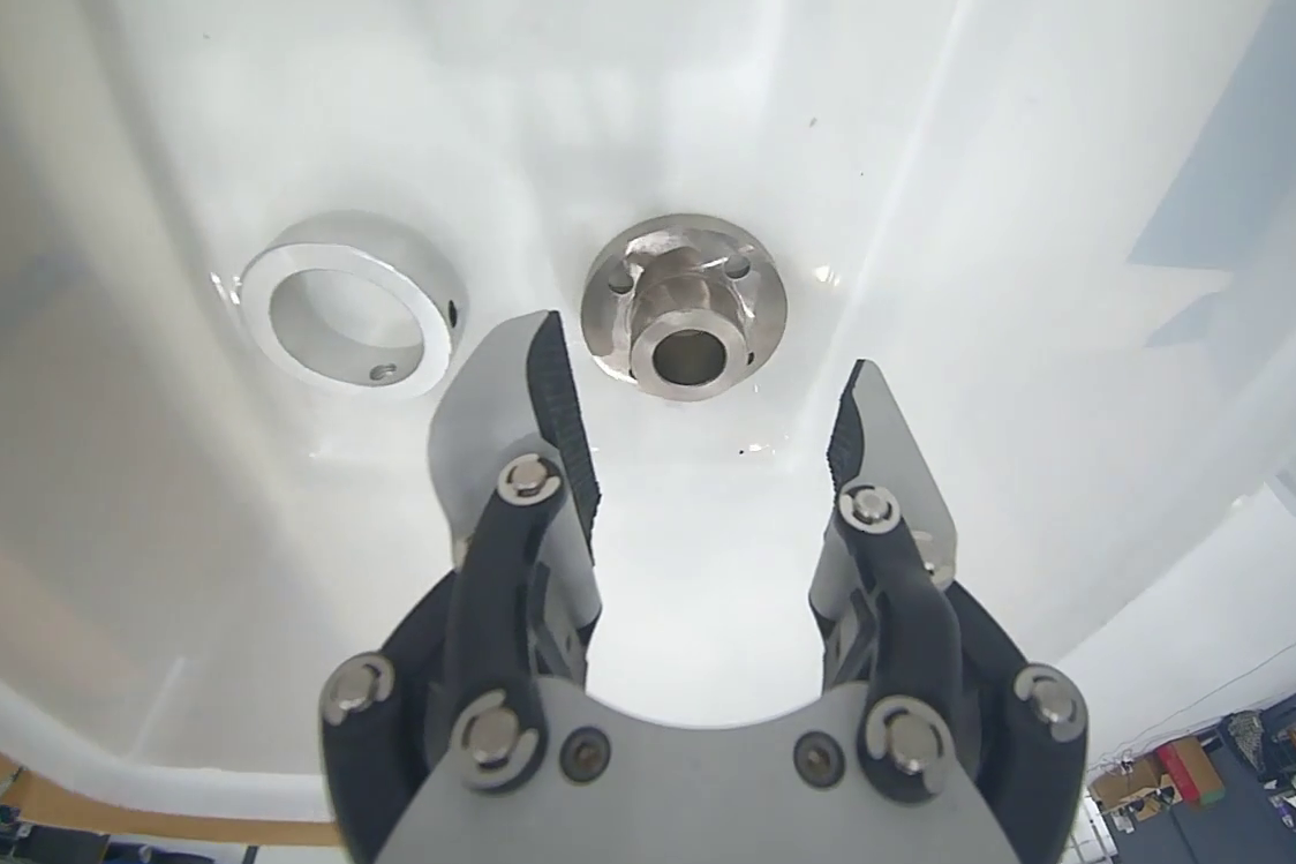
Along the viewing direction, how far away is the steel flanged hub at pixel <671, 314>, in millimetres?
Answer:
Its depth is about 131 mm.
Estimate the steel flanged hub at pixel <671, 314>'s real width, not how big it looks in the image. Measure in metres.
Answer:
I'd put it at 0.055 m.
